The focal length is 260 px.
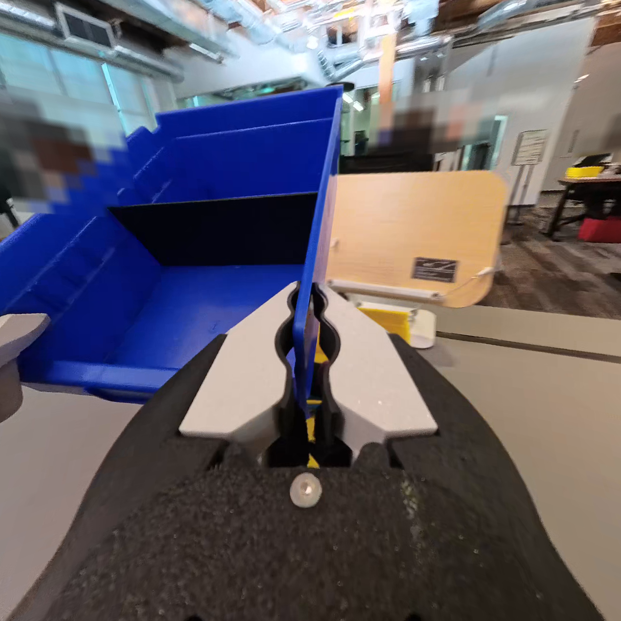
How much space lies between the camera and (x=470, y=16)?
12.993 feet

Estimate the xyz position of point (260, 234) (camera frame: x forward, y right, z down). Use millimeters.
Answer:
(231, -44, -68)

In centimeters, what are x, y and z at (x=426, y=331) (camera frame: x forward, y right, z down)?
(57.4, 25.6, 4.6)

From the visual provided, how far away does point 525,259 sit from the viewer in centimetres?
281.3

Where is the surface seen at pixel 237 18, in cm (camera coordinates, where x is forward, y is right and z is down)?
(351.8, -98.5, -394.6)

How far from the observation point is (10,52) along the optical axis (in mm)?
3444

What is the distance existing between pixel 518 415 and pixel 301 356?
16.51 inches

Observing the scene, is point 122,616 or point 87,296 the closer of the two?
point 122,616

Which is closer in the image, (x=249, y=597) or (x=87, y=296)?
(x=249, y=597)

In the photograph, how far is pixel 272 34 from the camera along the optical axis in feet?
12.788

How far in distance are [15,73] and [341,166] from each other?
5.101 m

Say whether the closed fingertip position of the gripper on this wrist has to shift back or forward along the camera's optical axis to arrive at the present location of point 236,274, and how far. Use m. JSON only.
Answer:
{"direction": "forward", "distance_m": 0.109}

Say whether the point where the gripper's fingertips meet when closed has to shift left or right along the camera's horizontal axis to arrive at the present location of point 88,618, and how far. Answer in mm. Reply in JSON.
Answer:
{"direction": "left", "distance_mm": 30}

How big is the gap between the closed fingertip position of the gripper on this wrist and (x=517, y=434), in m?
0.391

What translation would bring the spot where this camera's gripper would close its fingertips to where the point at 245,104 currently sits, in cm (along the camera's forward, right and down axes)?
(11.8, -6.7, -19.9)

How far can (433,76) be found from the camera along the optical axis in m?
4.756

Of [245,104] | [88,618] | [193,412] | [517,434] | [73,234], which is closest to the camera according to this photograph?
[88,618]

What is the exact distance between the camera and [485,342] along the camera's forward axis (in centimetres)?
53.5

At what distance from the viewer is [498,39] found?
432.1 cm

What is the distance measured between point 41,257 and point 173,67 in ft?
22.388

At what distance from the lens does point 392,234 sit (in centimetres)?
49.1

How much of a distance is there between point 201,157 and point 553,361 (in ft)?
2.149

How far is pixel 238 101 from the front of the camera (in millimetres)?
271

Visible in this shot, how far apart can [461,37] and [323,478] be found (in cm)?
618.9

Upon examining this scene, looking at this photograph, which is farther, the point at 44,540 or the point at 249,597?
the point at 44,540

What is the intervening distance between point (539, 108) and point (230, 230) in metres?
7.024

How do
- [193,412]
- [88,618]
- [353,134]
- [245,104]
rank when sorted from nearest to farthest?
[88,618]
[193,412]
[245,104]
[353,134]
